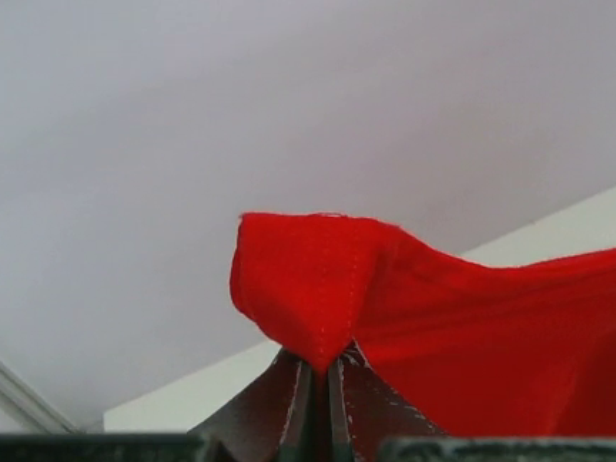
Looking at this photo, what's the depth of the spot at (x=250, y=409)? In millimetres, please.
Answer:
87 millimetres
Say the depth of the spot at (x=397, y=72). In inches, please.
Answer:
24.3 inches
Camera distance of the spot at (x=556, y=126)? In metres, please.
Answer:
0.742 metres
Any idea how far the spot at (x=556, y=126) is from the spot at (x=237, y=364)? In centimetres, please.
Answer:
54.6 centimetres
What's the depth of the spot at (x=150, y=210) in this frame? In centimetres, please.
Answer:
62.3 centimetres
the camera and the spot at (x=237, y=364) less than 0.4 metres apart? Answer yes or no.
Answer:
no
